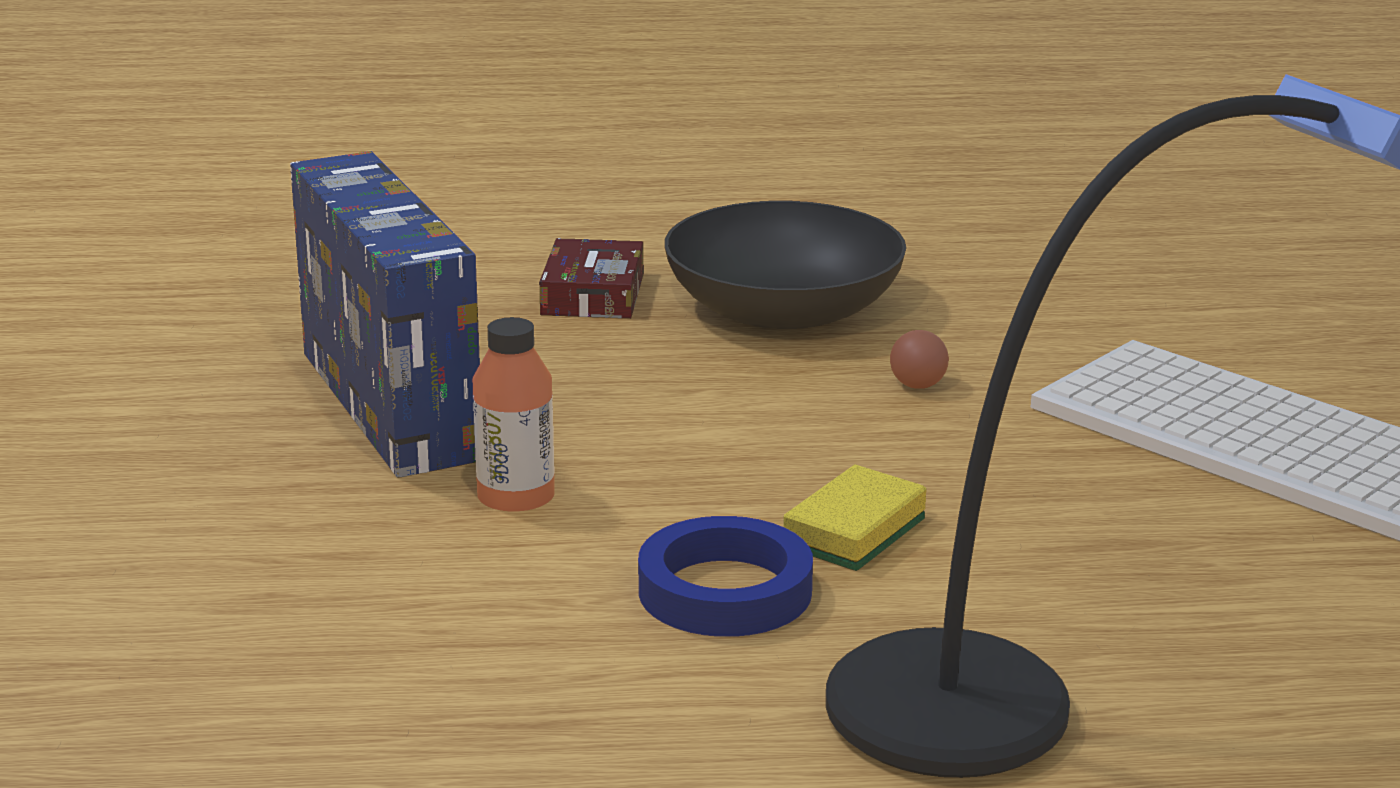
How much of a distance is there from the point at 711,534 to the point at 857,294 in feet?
1.146

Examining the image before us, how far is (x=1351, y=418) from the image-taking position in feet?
5.303

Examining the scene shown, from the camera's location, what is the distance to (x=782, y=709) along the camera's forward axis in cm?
131.2

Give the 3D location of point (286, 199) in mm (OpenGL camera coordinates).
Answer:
(-364, 171, -2042)

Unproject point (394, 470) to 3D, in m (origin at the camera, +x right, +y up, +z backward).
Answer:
(-0.206, -0.052, -1.566)

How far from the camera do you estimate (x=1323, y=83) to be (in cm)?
235.8

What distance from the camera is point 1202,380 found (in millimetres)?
1672

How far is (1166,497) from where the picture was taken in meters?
1.545

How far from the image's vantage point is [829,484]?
1507 mm

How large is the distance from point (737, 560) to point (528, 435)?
6.31 inches

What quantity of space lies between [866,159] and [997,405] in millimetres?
938

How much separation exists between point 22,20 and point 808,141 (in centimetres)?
92.7

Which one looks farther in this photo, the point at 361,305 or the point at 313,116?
the point at 313,116

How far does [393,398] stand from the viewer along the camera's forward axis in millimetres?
1538

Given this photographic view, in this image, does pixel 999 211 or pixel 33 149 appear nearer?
pixel 999 211

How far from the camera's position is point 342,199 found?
1610 mm

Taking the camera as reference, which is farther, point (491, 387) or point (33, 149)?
point (33, 149)
